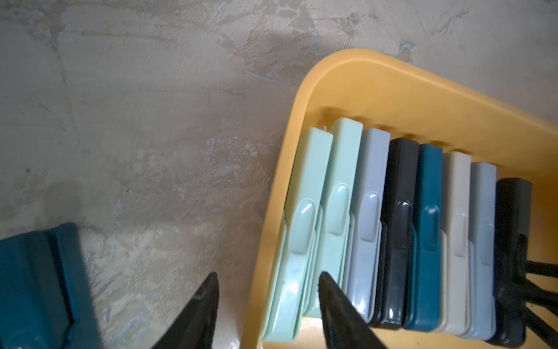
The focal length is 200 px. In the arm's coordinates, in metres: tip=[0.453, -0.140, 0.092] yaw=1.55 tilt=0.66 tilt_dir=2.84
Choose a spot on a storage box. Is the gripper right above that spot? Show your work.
Storage box: at (363, 86)
Spot straight below the gripper: (273, 280)
Offset right in the picture: about 0.065 m
Offset up in the picture: about 0.108 m
Picture right, in the arm's axes = (cos(yaw), sin(yaw)) = (cos(1.55), sin(1.55)) = (0.021, 1.000)
Picture up, in the arm's axes = (-sin(yaw), cos(yaw)) = (-1.000, 0.021)
Move = offset right * picture right + offset up * picture up = 0.065 * (0.021, 1.000) + 0.108 * (-1.000, 0.021) = (-0.107, 0.067) m
New position = tip + move = (0.453, -0.140) + (-0.107, 0.067) = (0.346, -0.073) m
Distance to move = sqrt((-0.107)^2 + 0.067^2) = 0.126 m
Lined up (within 0.02 m)? 0.126 >= 0.02, so no
